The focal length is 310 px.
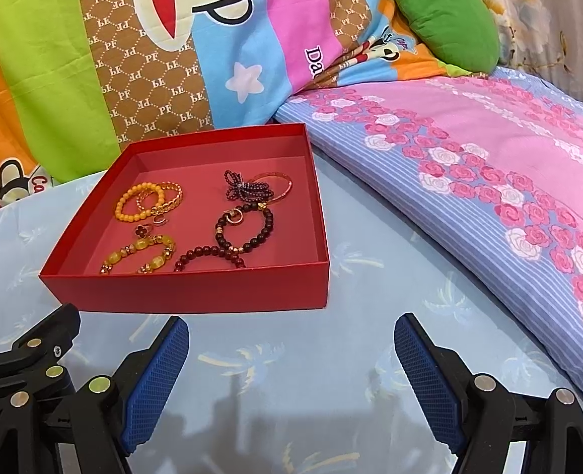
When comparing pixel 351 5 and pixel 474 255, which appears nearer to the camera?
pixel 474 255

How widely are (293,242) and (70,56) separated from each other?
1.300 ft

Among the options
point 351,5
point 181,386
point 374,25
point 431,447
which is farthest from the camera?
point 374,25

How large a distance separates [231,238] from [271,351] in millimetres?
125

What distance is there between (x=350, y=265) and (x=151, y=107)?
332 mm

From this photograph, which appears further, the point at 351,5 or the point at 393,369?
the point at 351,5

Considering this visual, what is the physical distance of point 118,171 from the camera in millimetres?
343

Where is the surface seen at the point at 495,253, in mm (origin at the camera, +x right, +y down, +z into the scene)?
(161, 12, 209)

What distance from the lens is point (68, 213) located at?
1.148ft

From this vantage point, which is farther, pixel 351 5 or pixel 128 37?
pixel 351 5

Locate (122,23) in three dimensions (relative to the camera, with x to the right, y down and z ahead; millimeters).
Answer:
(-223, -283, 297)

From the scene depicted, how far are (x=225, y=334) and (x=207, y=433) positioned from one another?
7.5 cm

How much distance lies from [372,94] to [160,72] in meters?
0.34

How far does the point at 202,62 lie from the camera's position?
36.9 centimetres

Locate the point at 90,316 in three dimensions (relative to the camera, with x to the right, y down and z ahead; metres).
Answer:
(-0.177, 0.069, 0.228)

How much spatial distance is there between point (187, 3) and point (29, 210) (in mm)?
375

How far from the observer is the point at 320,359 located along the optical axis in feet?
0.65

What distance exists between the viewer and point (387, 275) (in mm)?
247

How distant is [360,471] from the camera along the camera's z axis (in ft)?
0.45

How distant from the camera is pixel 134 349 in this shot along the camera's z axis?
0.674 feet

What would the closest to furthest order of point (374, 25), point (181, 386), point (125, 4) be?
point (181, 386) → point (125, 4) → point (374, 25)

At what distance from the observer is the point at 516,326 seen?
193 millimetres

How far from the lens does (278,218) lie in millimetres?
309
